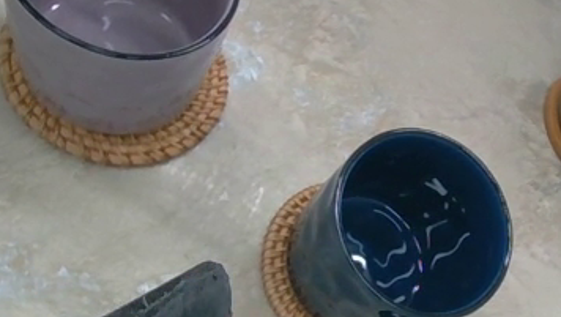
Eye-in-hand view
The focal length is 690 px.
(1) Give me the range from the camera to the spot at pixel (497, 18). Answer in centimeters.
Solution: 48.1 centimeters
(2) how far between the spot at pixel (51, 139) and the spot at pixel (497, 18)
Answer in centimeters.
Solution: 30.4 centimeters
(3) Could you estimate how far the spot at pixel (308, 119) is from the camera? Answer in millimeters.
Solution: 404 millimeters
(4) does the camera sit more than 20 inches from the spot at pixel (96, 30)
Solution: no
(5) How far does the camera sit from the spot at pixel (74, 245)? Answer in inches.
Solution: 13.5 inches
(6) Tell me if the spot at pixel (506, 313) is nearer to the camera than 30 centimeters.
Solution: no
